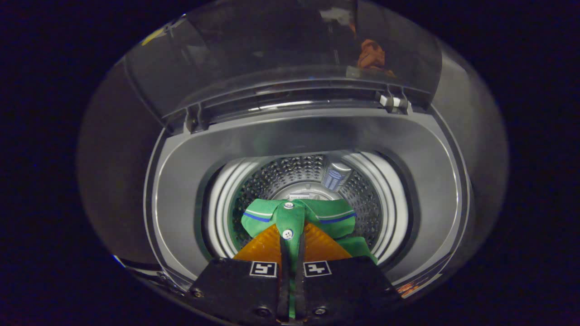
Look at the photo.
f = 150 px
How far does the green polo shirt near column 297, row 217 lie from the point of view of this shot?
[a] 3 in [b] 7 in [c] 5 in
c

Q: distance between the spot at column 394, row 145 and the spot at column 378, row 115?
[a] 3 in [b] 2 in
b

Can you tell how far the spot at column 394, row 145 is from the camera?
[a] 5 in [b] 10 in
a

Depth estimate for the spot at column 403, row 122, please.
[a] 4 in [b] 3 in
a

How much distance lies between the green polo shirt near column 297, row 217 and the spot at column 374, row 115, point to point in inches? Roughly is fine.
5 in

How far away does the spot at column 374, row 115 sit from the point where this was shot?
[a] 5 in [b] 7 in
a

